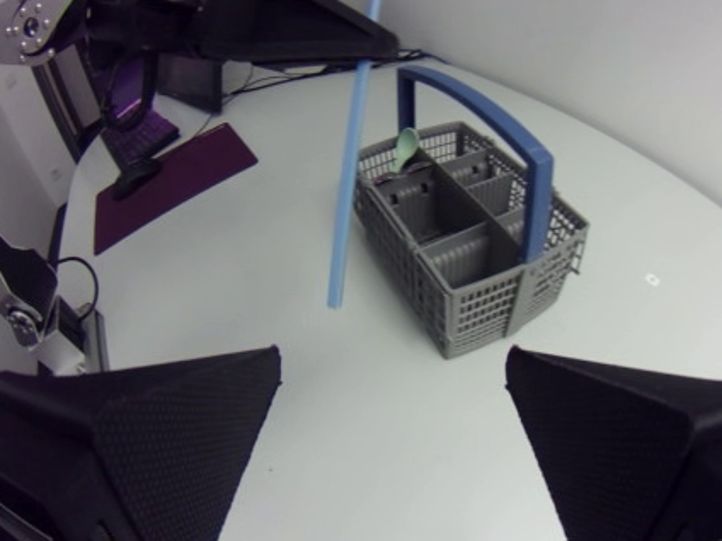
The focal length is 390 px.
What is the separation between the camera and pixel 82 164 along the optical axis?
2.878ft

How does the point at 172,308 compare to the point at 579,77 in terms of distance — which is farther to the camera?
the point at 579,77

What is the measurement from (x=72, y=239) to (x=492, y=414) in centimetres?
79.5

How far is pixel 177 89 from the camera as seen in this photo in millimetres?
968

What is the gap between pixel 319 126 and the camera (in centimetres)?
71.2

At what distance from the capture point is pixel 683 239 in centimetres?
40.2

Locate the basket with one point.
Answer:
(469, 228)

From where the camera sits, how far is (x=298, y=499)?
0.970 feet

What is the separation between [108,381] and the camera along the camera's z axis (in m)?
0.05

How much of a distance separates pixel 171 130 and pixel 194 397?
2.979ft

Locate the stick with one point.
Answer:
(351, 159)

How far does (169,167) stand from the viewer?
715 millimetres

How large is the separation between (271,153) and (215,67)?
32.5cm

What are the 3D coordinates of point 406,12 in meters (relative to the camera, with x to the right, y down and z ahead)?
(0.109, -0.711, 0.894)

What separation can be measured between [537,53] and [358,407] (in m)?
0.73

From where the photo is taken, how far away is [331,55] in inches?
5.87

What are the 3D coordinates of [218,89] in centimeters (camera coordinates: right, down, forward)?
(-34.6, -42.3, 80.4)

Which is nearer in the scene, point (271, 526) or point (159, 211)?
point (271, 526)

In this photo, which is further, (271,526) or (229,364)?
(271,526)
